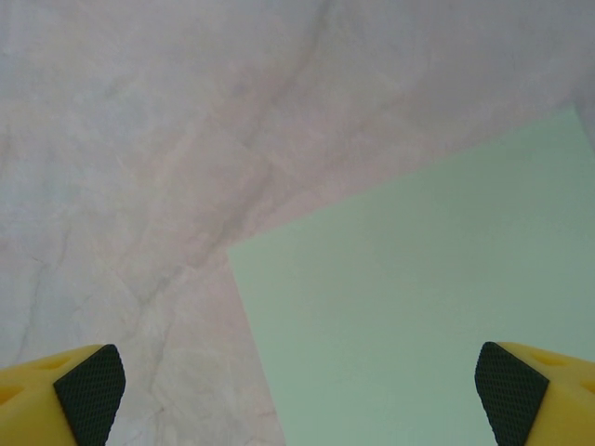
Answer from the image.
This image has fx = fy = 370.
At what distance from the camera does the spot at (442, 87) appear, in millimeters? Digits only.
168
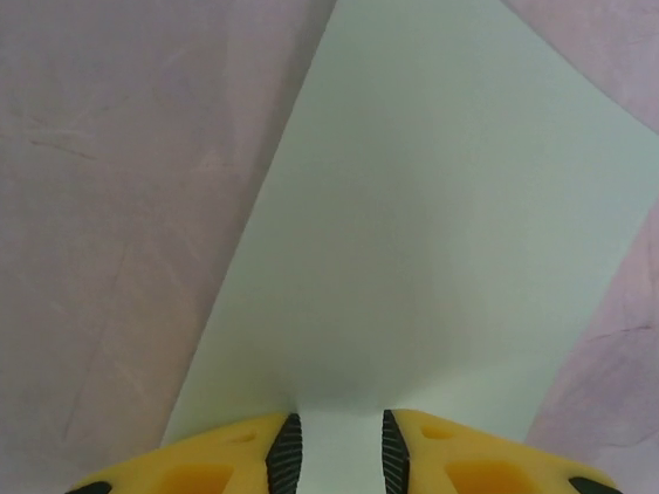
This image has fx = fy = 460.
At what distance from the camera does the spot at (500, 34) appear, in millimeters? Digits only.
77
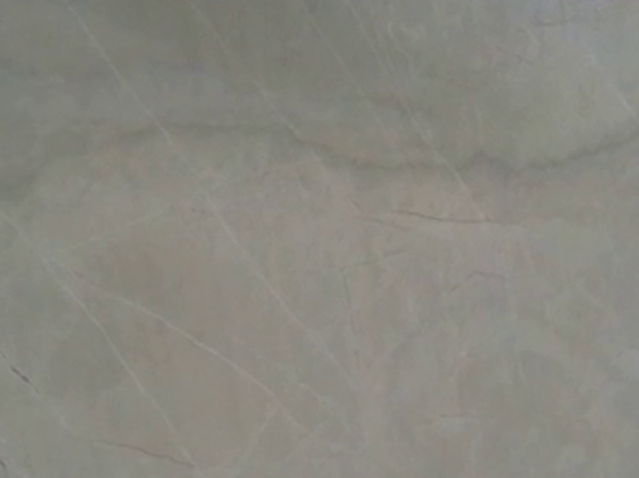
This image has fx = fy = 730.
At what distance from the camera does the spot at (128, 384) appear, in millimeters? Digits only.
165
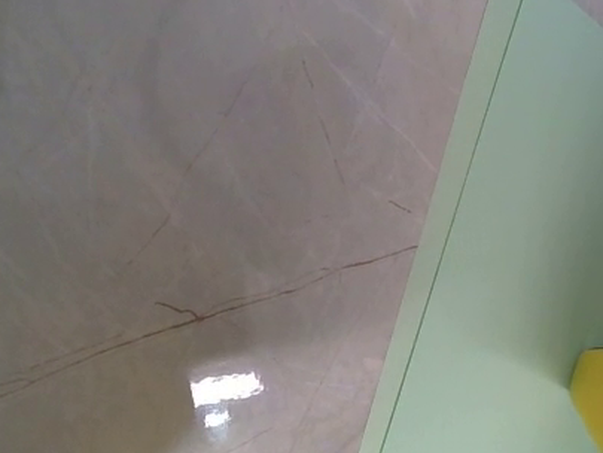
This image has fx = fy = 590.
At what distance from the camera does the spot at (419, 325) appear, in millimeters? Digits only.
126
